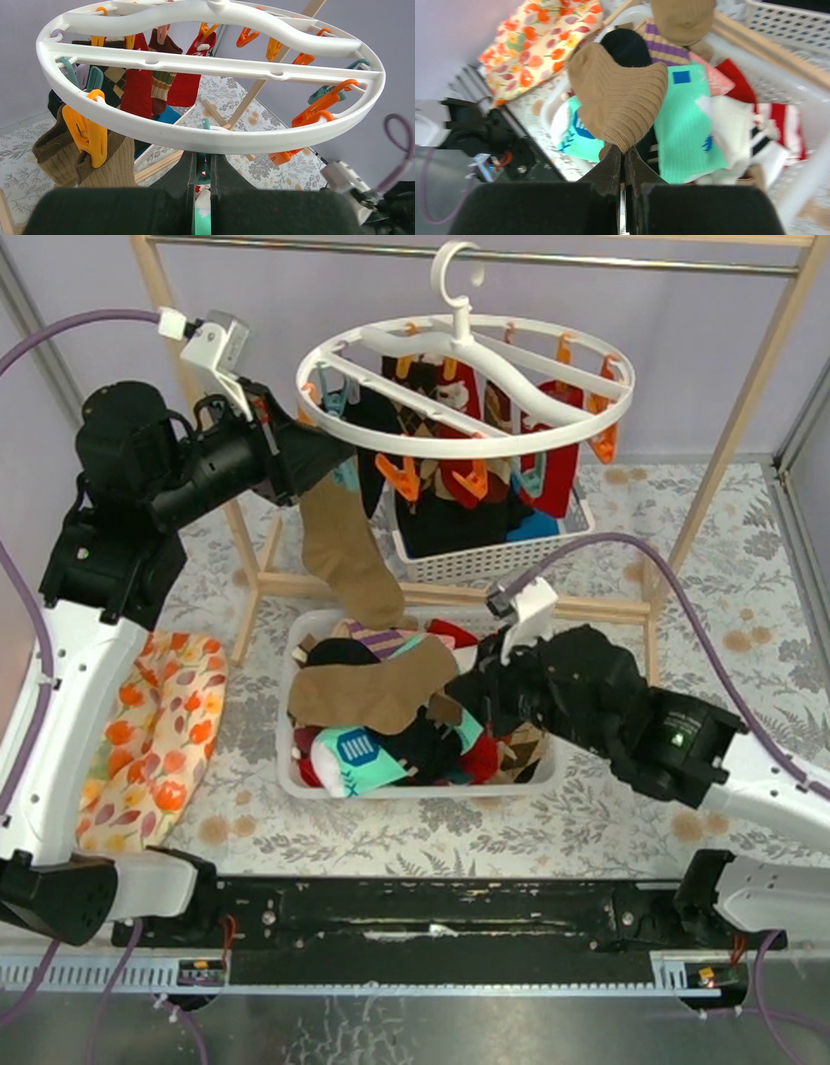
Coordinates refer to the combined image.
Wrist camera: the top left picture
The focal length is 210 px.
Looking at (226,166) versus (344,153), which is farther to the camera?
(344,153)

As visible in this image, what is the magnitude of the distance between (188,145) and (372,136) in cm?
83.7

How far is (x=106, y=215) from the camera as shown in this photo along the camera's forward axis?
3.1cm

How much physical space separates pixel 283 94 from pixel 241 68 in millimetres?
788

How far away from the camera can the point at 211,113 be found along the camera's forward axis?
30.30 inches

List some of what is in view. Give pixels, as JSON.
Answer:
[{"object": "orange clip", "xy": [90, 129]}, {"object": "teal clip", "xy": [206, 126]}]

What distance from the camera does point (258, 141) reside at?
110mm

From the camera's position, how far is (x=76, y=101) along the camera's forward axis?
11.4 centimetres

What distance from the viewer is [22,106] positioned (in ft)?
1.721

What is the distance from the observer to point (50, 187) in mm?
479

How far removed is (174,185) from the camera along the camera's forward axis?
0.077m

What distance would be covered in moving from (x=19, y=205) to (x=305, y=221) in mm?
610

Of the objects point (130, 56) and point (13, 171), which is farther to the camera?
point (13, 171)

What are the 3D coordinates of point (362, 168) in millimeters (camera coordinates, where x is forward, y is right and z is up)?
(794, 588, -189)

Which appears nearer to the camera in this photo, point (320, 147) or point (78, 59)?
point (78, 59)

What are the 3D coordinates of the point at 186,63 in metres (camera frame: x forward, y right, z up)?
(0.144, -0.015, 0.038)

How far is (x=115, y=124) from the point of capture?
0.111 metres

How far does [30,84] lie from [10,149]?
0.161 meters
